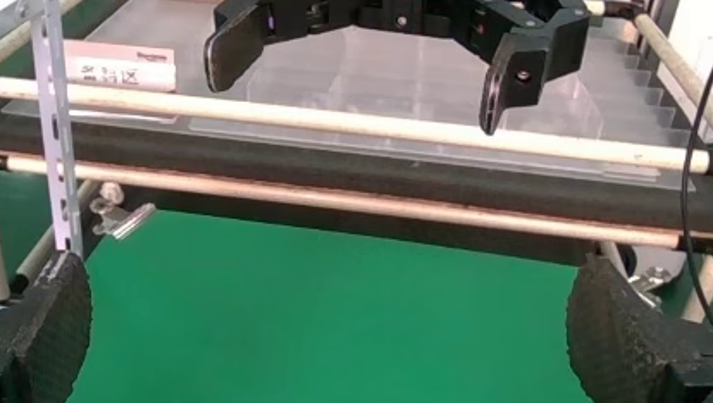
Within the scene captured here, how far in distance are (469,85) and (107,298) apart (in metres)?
0.742

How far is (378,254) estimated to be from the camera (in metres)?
0.806

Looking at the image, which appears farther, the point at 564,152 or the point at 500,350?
the point at 564,152

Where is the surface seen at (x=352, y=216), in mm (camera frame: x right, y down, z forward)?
(-8, 21, 1010)

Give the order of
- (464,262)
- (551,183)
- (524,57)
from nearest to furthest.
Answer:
1. (524,57)
2. (464,262)
3. (551,183)

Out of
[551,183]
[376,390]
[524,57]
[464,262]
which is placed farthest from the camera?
[551,183]

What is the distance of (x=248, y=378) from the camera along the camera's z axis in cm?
63.1

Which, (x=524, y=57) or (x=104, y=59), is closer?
(x=524, y=57)

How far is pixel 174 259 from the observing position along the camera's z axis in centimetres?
76.3

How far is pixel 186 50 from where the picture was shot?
123.5 centimetres

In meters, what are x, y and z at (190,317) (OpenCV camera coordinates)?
(-0.156, 0.109, 0.687)

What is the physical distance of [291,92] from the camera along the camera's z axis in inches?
45.38

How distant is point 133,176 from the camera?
40.15 inches

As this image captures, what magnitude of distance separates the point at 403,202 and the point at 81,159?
1.485ft

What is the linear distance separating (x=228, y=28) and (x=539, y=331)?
1.746ft

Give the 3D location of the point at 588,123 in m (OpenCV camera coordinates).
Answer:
(0.332, -0.112, 1.123)

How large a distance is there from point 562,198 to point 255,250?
0.420 metres

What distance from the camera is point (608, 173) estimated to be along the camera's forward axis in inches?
40.19

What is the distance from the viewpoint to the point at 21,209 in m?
2.085

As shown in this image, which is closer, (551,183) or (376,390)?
(376,390)

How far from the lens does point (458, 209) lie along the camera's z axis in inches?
38.81

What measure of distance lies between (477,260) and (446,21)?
52.1cm

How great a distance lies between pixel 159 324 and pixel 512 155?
1.810 feet
